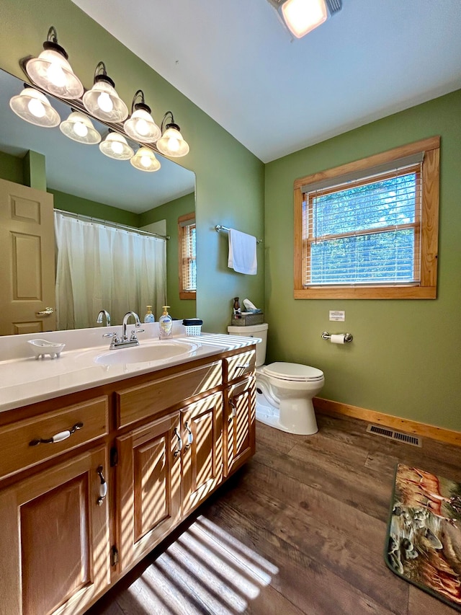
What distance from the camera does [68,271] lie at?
1204 millimetres

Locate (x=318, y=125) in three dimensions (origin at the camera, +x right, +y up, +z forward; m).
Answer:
(0.74, 1.53, 2.04)

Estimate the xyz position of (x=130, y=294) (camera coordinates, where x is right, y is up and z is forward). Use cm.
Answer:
(-60, 8, 147)

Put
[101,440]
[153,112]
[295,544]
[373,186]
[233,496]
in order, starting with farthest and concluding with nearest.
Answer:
[373,186] → [153,112] → [233,496] → [295,544] → [101,440]

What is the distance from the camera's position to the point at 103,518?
0.78 m

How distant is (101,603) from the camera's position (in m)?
0.85

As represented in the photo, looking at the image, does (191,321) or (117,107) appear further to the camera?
(191,321)

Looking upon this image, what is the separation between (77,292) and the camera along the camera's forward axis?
1.23 metres

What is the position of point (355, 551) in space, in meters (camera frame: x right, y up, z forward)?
(0.52, -1.02, 1.02)

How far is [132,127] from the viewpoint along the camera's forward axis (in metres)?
1.35

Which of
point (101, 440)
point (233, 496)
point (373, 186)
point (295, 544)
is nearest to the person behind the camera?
point (101, 440)

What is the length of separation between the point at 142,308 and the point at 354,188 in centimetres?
200

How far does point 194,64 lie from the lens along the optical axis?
1512mm

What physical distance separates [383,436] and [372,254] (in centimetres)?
144

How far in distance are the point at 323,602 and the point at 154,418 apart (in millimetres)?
873

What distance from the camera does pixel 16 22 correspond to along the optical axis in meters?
1.02

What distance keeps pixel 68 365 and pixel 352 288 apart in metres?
2.08

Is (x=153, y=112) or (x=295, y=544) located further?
(x=153, y=112)

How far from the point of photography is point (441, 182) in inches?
69.1

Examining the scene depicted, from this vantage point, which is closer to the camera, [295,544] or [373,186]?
[295,544]

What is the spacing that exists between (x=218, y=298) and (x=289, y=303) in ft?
2.65

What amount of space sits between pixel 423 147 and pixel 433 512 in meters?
2.31

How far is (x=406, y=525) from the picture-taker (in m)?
1.13
